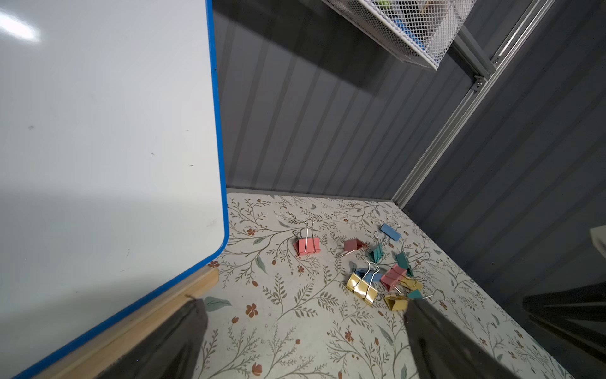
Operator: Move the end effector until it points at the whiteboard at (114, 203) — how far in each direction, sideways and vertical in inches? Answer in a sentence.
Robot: For a straight-on approach to the whiteboard, shift the end effector 4.7 in left and 0.7 in up.
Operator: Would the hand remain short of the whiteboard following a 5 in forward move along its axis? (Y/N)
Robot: N
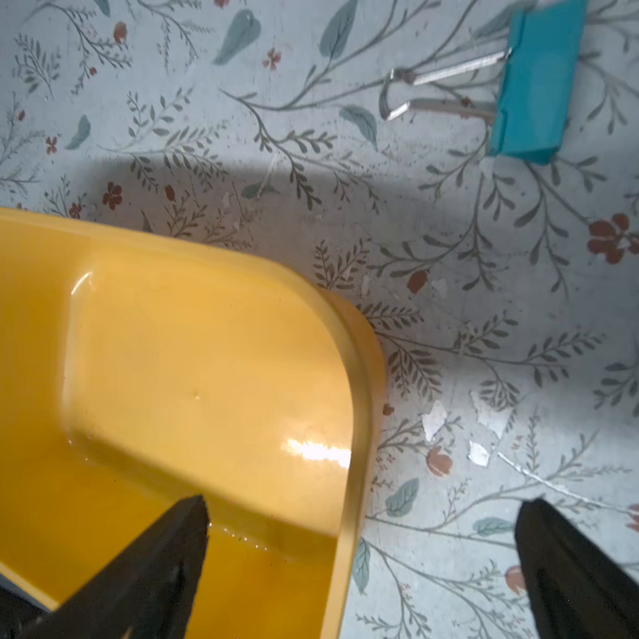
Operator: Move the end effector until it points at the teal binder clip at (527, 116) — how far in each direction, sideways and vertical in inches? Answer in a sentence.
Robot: For a straight-on approach to the teal binder clip at (527, 116), shift the end effector 2.4 in right and 3.5 in up.
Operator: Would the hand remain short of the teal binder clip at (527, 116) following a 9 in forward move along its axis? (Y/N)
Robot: N
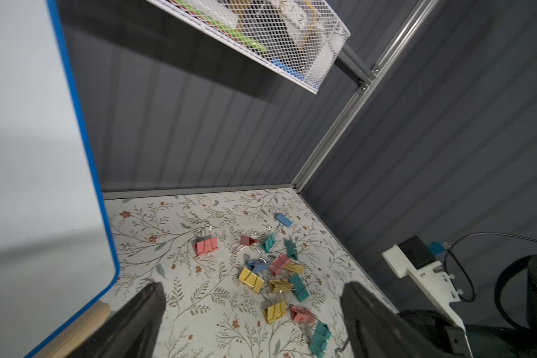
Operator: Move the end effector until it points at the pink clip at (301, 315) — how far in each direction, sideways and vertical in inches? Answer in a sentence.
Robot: For a straight-on approach to the pink clip at (301, 315), shift the end effector 4.1 in right and 13.0 in down.
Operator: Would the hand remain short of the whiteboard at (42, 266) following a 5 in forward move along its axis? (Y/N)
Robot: N
